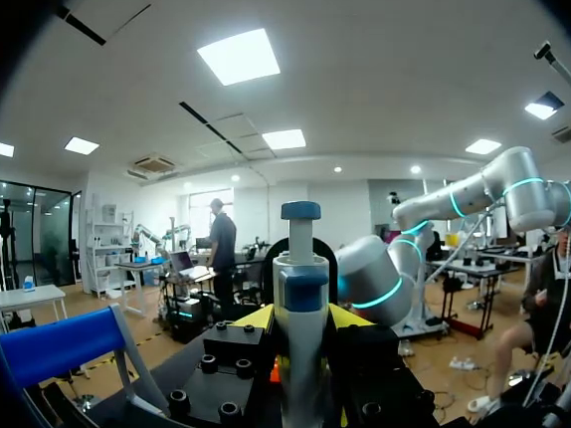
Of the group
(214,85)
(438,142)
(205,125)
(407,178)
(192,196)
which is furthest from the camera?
(192,196)

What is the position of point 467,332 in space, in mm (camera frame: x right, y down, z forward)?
(1891, 1223, 1318)

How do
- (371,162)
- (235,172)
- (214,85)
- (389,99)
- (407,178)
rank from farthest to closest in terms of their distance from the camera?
(407,178), (235,172), (371,162), (389,99), (214,85)

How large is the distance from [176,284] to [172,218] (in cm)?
145.5

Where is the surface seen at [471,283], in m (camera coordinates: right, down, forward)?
(3.678, 1.322, 2.818)

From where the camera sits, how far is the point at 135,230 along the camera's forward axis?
88.35 inches

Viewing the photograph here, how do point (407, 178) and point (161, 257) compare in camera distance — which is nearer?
point (161, 257)

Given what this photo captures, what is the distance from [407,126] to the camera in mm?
2575

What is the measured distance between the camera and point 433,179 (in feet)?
15.846

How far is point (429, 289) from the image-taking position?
315.4 cm

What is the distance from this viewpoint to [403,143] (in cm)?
315.7

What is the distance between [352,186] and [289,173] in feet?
5.575

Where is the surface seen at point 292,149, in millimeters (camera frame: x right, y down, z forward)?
(124, -1156, 3681)

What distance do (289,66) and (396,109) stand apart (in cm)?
149.2

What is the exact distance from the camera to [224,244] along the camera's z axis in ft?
8.007

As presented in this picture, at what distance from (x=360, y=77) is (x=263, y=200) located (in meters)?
4.237

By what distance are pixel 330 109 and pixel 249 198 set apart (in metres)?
3.739

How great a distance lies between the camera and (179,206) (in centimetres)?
597.4

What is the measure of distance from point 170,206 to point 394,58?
20.251 feet

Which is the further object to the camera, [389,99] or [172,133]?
[172,133]

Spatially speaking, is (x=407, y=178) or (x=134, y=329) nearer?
(x=134, y=329)

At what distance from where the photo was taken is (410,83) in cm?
162.9

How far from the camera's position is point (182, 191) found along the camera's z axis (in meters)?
5.626
